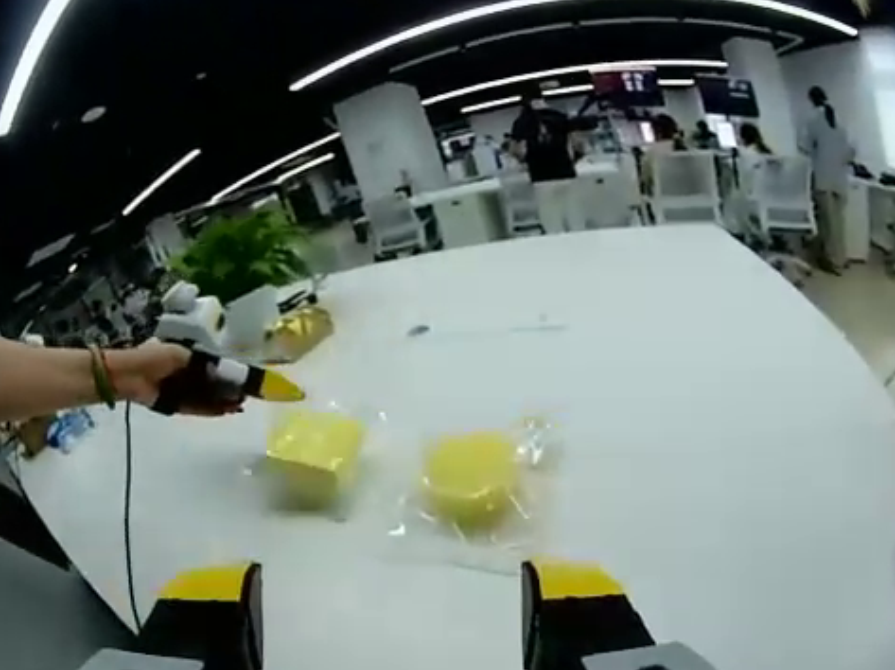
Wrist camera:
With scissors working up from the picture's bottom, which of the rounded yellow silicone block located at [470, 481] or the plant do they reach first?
the rounded yellow silicone block
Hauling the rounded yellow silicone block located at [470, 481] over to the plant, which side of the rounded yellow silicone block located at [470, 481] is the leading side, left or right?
left
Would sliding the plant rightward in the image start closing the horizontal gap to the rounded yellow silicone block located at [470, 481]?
yes
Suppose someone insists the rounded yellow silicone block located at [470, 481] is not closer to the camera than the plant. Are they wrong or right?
wrong
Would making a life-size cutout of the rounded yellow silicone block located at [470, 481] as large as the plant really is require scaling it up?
yes
